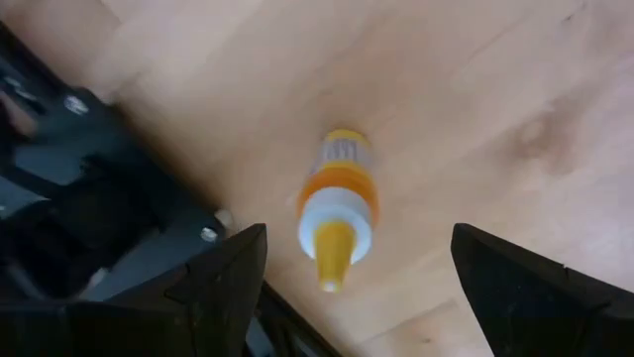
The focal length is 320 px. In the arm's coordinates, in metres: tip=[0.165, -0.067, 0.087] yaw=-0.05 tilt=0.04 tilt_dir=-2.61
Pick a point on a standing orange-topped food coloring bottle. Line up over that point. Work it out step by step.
Standing orange-topped food coloring bottle: at (337, 209)
Going straight down, the gripper lands at: (349, 237)
Error right in the image ~ -0.004 m
Error up in the image ~ 0.007 m
Image right, in the arm's axes = (cos(yaw), sin(yaw)) = (cos(-0.05), sin(-0.05)) = (0.999, -0.050)
Image up, in the arm's axes = (-sin(yaw), cos(yaw)) = (0.050, 0.999)
Move = error right * image right + error up * image up = -0.004 * (0.999, -0.050) + 0.007 * (0.050, 0.999) = (-0.004, 0.007) m
New position = tip + move = (0.165, -0.067) + (-0.004, 0.007) = (0.161, -0.060) m
Distance to move = sqrt((-0.004)**2 + 0.007**2) = 0.008 m
Lined up to begin with (within 0.02 m)? 0.008 < 0.02, so yes
